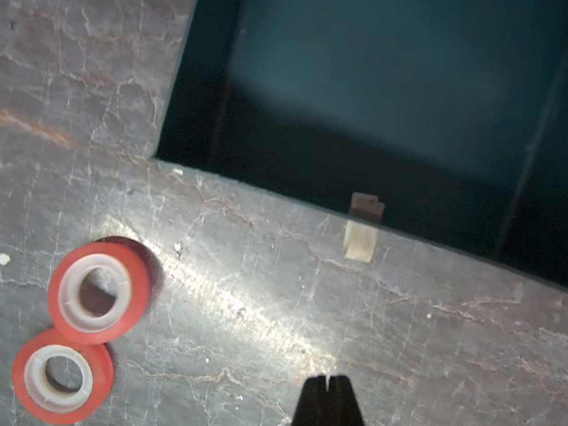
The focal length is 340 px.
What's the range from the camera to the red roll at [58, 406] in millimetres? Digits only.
205
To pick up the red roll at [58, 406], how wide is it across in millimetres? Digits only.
56
